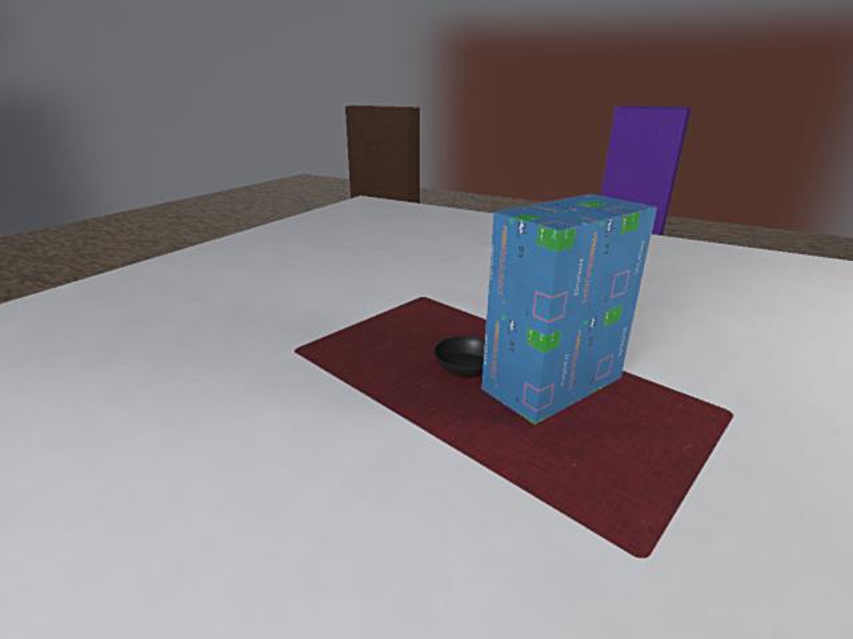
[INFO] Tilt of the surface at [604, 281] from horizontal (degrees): 90
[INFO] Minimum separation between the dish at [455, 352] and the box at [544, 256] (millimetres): 9
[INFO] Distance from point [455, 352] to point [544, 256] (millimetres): 216
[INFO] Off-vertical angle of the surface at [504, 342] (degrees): 0
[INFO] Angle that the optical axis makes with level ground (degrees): 26
